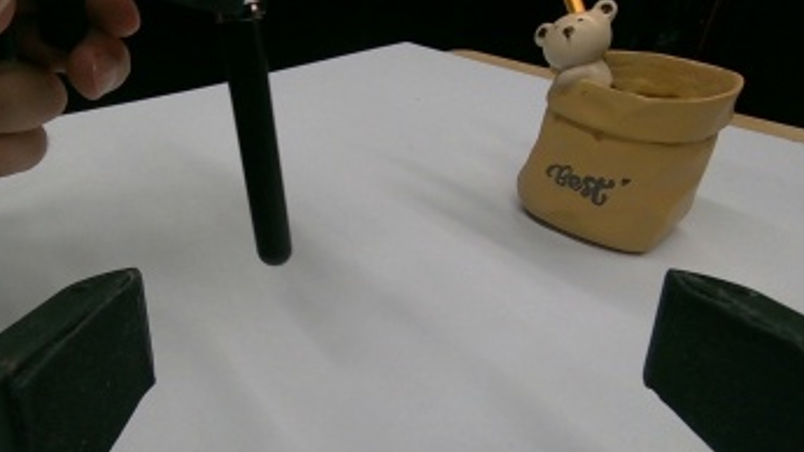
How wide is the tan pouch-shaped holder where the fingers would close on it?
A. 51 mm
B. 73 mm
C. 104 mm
B
